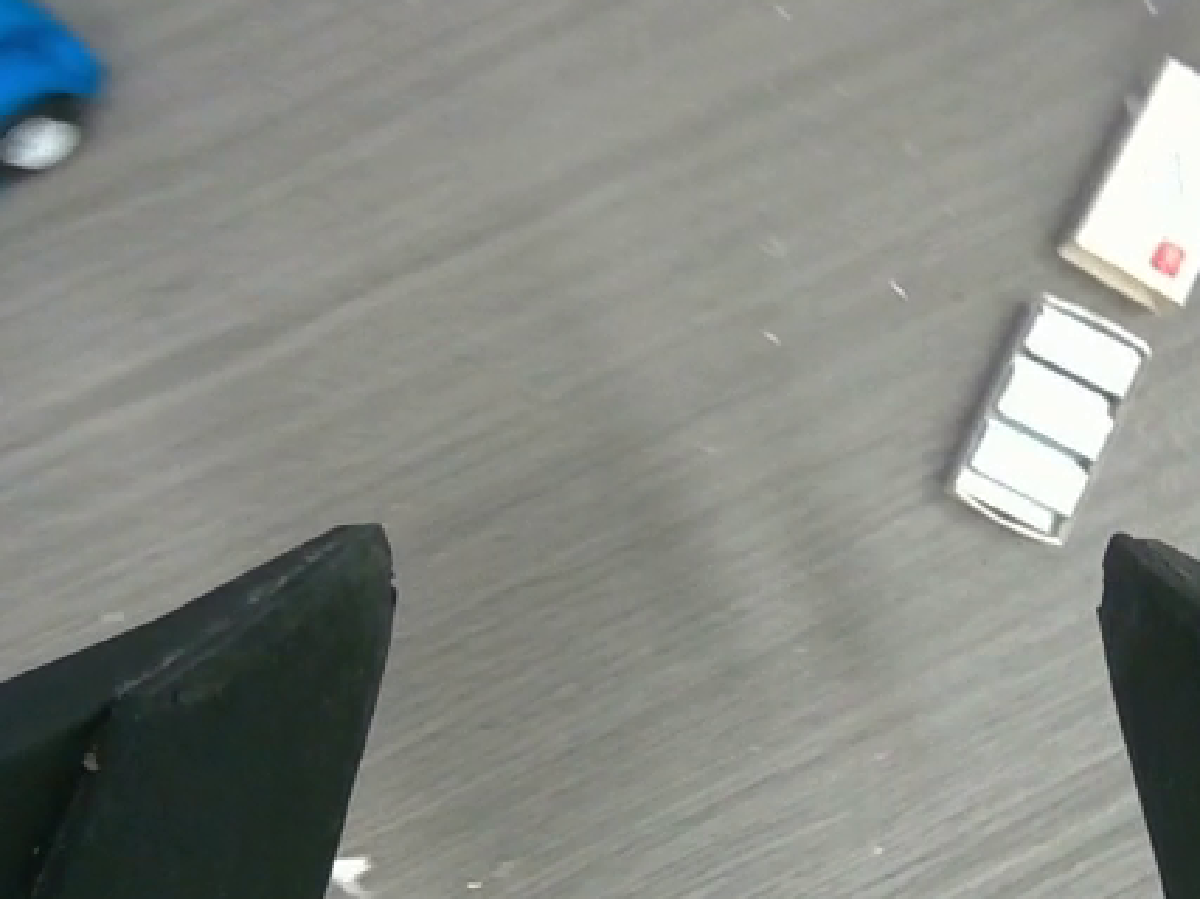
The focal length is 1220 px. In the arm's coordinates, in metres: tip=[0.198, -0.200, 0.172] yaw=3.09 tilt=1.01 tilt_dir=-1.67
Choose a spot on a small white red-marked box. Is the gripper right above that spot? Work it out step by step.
Small white red-marked box: pixel (1139, 245)
Spot straight below the gripper: (697, 566)
Offset right in the picture ≈ 0.109 m
Offset up in the picture ≈ 0.080 m
Picture right, in the arm's axes = (cos(yaw), sin(yaw)) = (cos(3.09), sin(3.09)) = (-0.999, 0.052)
Picture up, in the arm's axes = (-sin(yaw), cos(yaw)) = (-0.052, -0.999)
Move = offset right × picture right + offset up × picture up = 0.109 × (-0.999, 0.052) + 0.080 × (-0.052, -0.999) = (-0.113, -0.074) m
New position = tip + move = (0.198, -0.200) + (-0.113, -0.074) = (0.085, -0.274) m
Length of the move = √((-0.113)² + (-0.074)²) = 0.135 m
Lined up (within 0.02 m)? 0.135 ≥ 0.02, so no
